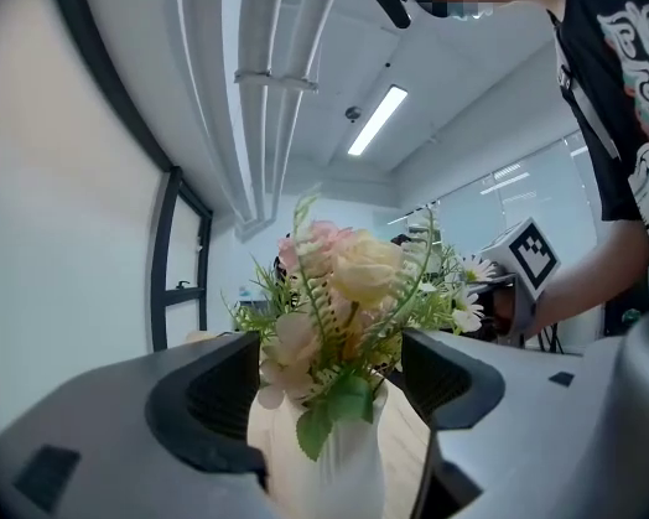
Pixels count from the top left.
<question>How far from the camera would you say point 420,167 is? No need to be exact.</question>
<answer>Depth: 10 ft.</answer>
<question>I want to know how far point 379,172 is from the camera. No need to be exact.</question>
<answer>Estimated at 12 ft.</answer>
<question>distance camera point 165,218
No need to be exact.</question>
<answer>Looks like 3 ft.</answer>
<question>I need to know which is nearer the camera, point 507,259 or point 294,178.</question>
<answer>That would be point 507,259.</answer>
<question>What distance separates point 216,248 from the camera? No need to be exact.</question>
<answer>Somewhere near 6 ft.</answer>
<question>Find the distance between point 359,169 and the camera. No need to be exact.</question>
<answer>Somewhere near 12 ft.</answer>
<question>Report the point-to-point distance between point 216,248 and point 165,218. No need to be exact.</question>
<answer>Somewhere around 3 ft.</answer>
